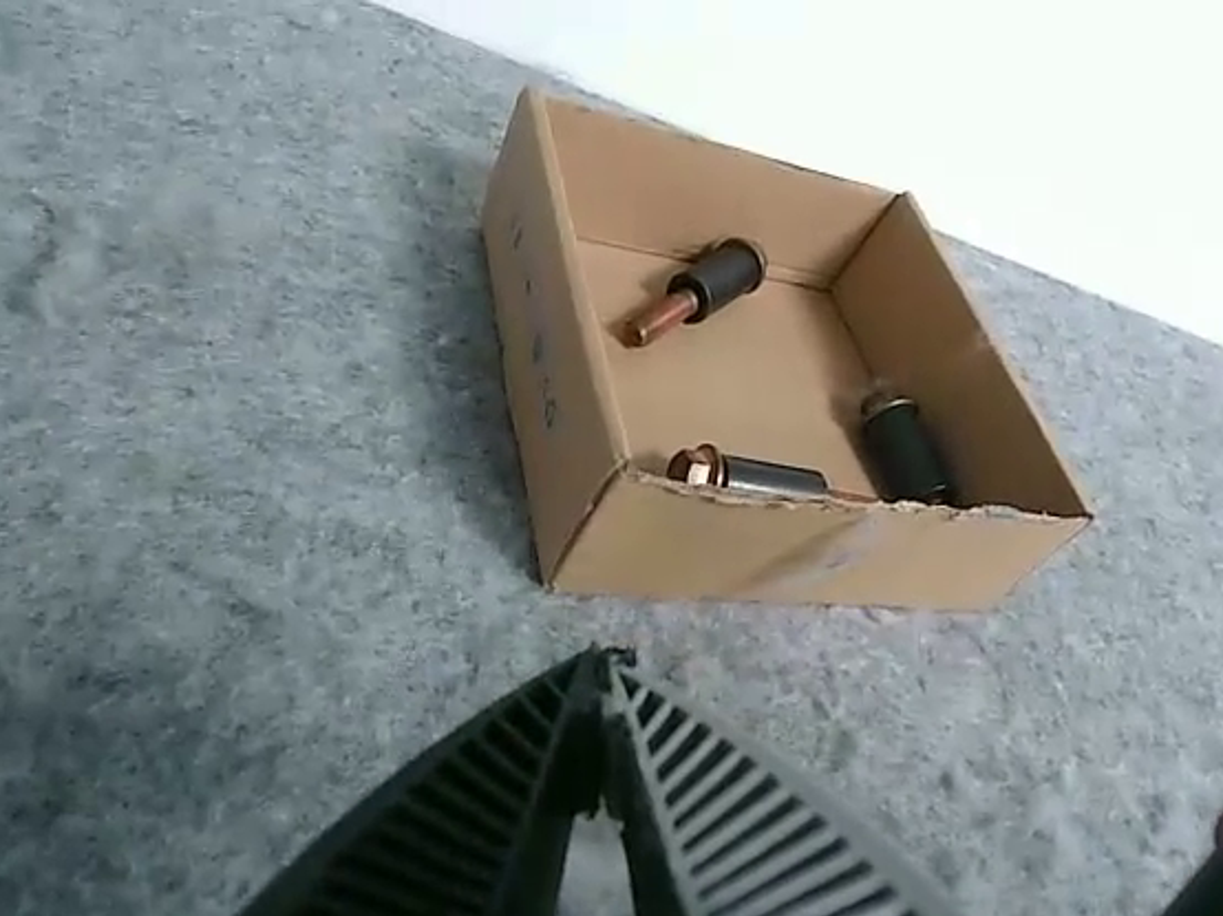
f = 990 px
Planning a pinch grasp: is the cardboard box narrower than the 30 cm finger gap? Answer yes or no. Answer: yes
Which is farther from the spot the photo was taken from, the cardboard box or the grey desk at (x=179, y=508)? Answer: cardboard box
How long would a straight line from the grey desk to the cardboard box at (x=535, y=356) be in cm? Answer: 9.5
